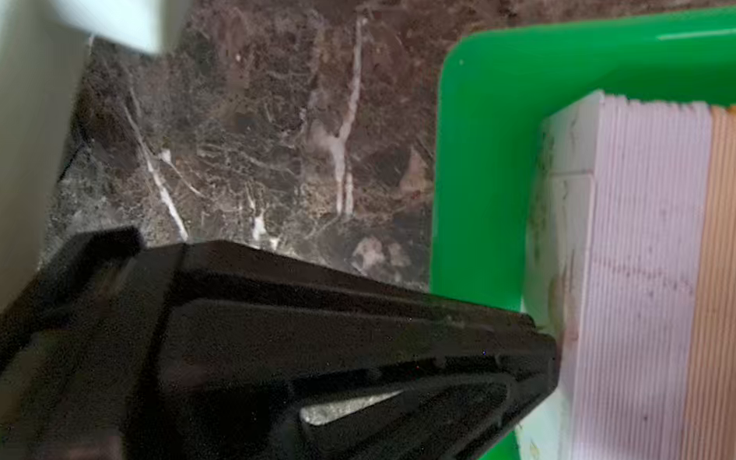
(1) Report the depth value at the spot at <51, 399>.
A: 0.04 meters B: 0.08 meters
Solution: B: 0.08 meters
(2) the depth at the spot at <249, 107>?
A: 0.42 meters B: 0.10 meters C: 0.16 meters D: 0.26 meters
Solution: D: 0.26 meters
(3) Give the depth of the spot at <179, 335> relative to the camera.
A: 0.02 meters B: 0.05 meters C: 0.09 meters D: 0.01 meters
Solution: C: 0.09 meters
(4) Looking at this photo, what's the depth of the spot at <574, 107>?
A: 0.06 meters B: 0.01 meters C: 0.03 meters D: 0.12 meters
Solution: D: 0.12 meters
(5) In this picture, how far from the camera is the spot at <734, 300>?
A: 0.09 meters B: 0.02 meters C: 0.18 meters D: 0.04 meters
Solution: A: 0.09 meters
(6) distance camera the spot at <262, 131>
A: 1.06 meters B: 0.13 meters C: 0.52 meters D: 0.26 meters
Solution: D: 0.26 meters
(7) the camera and the spot at <17, 29> less than 0.12 meters apart?
A: Yes B: No
Solution: A: Yes
